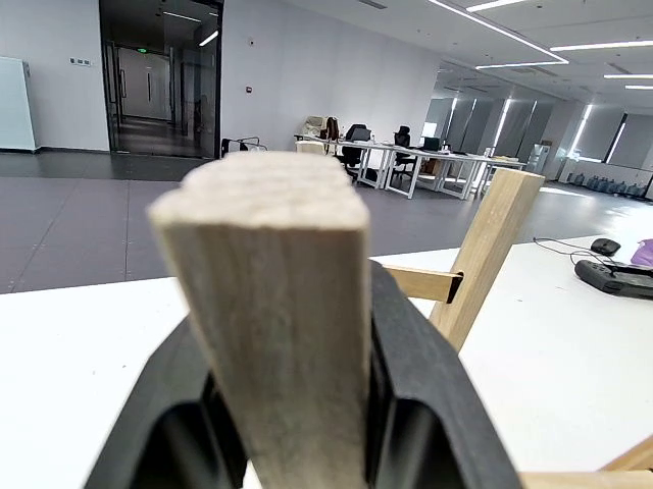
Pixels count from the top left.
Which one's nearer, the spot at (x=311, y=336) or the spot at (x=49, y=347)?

spot at (x=311, y=336)

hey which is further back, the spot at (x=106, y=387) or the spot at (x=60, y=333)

spot at (x=60, y=333)

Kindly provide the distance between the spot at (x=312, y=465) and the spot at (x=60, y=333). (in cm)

33.9

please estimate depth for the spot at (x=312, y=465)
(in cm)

6.7

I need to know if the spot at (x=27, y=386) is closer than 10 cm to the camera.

nope

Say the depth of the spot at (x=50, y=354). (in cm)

27.2

